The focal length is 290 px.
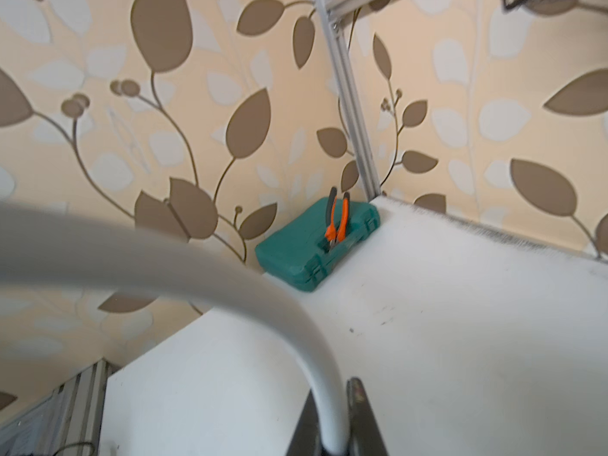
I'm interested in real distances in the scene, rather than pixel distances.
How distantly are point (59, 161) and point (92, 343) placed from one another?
331 millimetres

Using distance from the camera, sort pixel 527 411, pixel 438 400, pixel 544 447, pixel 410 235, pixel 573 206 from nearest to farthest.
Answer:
pixel 544 447 < pixel 527 411 < pixel 438 400 < pixel 573 206 < pixel 410 235

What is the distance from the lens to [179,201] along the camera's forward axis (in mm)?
628

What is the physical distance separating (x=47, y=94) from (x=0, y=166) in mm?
126

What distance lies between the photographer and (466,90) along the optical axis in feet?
1.460

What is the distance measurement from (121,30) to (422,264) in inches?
25.06

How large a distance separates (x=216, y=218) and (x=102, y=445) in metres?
0.406

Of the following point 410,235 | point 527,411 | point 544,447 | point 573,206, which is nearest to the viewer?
point 544,447

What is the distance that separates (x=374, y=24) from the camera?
21.89 inches

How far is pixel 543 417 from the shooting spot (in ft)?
0.858

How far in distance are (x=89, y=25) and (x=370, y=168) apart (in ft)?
1.953

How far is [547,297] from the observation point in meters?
0.356

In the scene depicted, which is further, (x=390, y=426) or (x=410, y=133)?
(x=410, y=133)

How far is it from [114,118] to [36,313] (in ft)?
1.161

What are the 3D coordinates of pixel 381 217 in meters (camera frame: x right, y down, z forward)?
(0.187, -0.023, 0.675)

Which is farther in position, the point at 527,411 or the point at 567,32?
the point at 567,32

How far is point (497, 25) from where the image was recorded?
0.375 m

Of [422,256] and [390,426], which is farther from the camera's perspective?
[422,256]

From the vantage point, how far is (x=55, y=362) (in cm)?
59.3

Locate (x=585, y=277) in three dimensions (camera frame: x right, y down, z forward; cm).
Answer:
(38.0, 6.2, 35.6)

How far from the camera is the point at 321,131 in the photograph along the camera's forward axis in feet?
2.447

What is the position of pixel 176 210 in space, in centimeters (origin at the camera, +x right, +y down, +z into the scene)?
(-26.1, -3.3, 63.0)

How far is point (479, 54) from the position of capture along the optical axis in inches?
16.01
